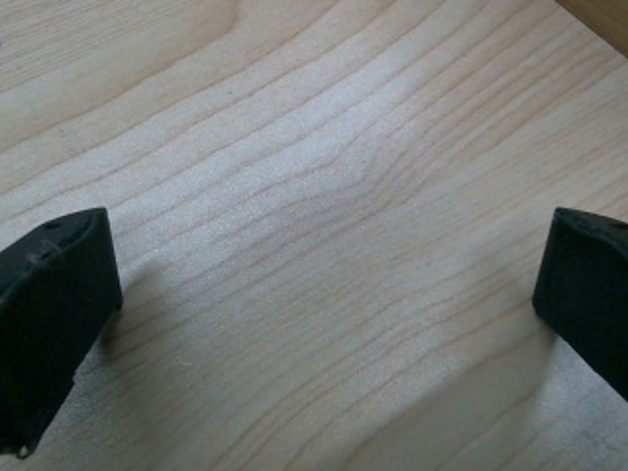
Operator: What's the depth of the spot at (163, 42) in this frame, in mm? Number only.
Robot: 122
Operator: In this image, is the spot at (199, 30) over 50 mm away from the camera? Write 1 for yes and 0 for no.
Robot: 1
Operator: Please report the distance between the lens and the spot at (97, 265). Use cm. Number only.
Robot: 7.4
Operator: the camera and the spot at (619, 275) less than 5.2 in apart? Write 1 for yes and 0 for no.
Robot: 1
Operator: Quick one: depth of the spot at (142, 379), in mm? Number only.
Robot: 87
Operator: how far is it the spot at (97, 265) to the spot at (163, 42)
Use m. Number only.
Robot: 0.078
